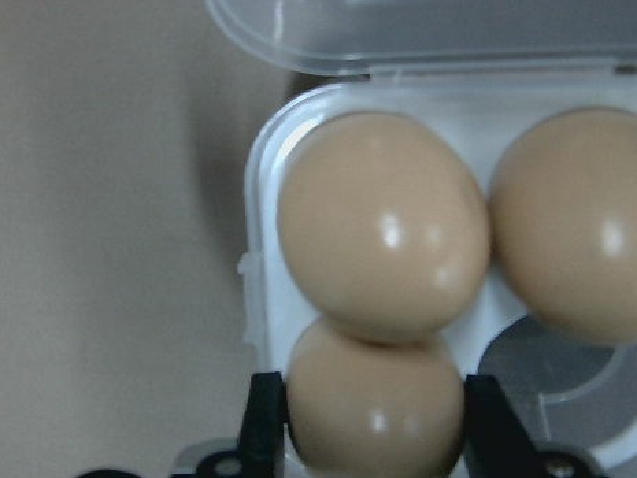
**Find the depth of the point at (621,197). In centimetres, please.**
11.5 centimetres

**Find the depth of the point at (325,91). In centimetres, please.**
13.7 centimetres

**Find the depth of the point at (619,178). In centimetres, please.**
11.6 centimetres

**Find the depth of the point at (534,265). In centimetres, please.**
11.9 centimetres

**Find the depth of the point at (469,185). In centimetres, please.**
12.3 centimetres

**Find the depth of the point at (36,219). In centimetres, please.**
18.6 centimetres

